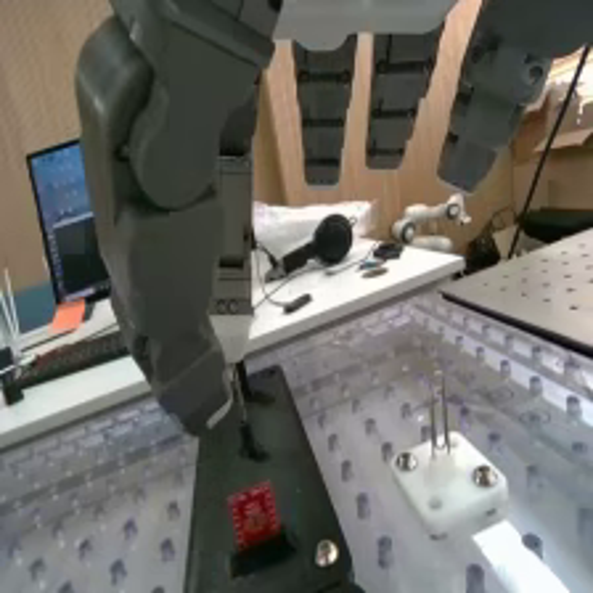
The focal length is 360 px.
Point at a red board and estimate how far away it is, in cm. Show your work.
Pixel: (255, 514)
Edge pixels: (234, 520), (276, 512)
Size in the image = sqrt((276 - 234)**2 + (520 - 512)**2) = 43 px
Physical size ~ 1.8 cm
Depth = focal length * physical size / size in the image = 360 * 1.8 / 43 = 15.1 cm
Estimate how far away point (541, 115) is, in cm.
270.9
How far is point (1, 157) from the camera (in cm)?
237.2
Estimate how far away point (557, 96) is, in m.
2.594
